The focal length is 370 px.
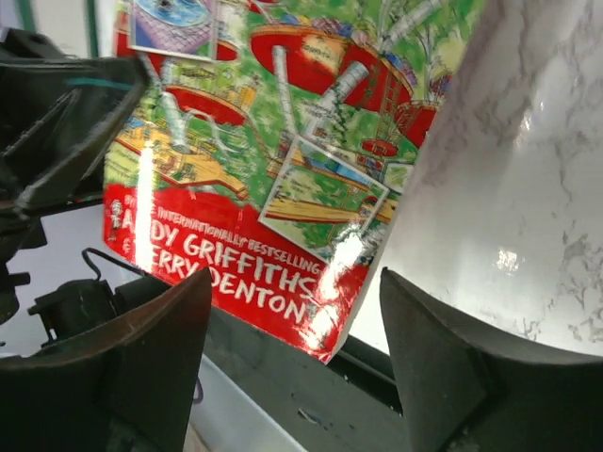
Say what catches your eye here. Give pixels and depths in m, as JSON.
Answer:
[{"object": "red book", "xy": [264, 187], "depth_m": 0.141}]

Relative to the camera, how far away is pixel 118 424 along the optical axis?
2.89 inches

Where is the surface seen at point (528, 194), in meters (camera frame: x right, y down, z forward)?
(0.085, -0.012, 0.136)

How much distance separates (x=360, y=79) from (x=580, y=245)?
97 mm

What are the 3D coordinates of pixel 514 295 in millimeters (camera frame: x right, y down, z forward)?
(90, 28, 152)

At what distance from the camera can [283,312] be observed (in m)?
0.151

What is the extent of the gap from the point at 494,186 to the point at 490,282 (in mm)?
42

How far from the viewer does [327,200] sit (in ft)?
0.436

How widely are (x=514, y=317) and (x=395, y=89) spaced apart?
11.0 cm

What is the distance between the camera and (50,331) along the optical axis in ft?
1.275

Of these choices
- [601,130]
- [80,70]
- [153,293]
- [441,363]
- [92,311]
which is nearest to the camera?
[441,363]

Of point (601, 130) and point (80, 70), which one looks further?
point (80, 70)

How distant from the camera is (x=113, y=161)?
0.166m

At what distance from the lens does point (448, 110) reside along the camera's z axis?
0.149 metres

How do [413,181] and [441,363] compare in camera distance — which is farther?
[413,181]

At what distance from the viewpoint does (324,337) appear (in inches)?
5.75

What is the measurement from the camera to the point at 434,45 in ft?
0.358

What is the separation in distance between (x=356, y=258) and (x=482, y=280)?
67 mm
